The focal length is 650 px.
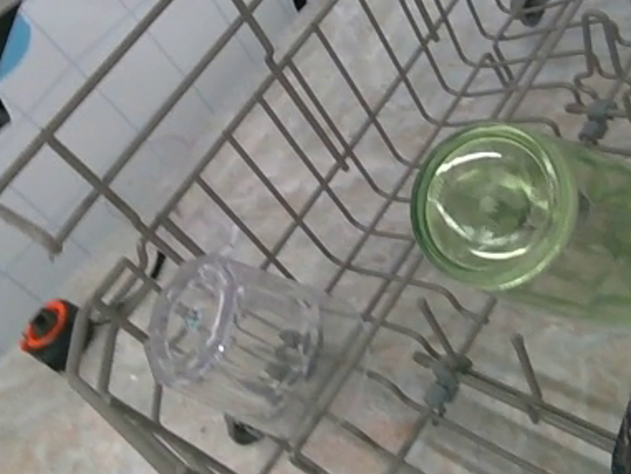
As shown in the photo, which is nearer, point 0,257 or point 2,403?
point 2,403

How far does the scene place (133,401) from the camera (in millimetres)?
495

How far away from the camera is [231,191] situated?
1.970ft

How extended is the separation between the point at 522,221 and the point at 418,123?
1.007ft

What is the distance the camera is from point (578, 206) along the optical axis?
0.232 m

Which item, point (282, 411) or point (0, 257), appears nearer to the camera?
point (282, 411)

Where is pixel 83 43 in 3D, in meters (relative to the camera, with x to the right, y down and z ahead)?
(-0.239, -0.199, 0.648)

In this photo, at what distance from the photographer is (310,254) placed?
0.495m

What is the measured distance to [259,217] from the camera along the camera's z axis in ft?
1.822

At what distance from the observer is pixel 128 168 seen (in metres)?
0.714

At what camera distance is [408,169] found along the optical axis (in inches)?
18.45

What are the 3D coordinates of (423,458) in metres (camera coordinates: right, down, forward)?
(0.058, 0.120, 0.362)

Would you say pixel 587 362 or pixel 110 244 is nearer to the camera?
pixel 587 362

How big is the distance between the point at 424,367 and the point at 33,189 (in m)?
0.458

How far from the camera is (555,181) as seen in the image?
0.229 meters

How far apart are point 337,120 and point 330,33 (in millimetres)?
148

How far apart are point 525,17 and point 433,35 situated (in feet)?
0.346
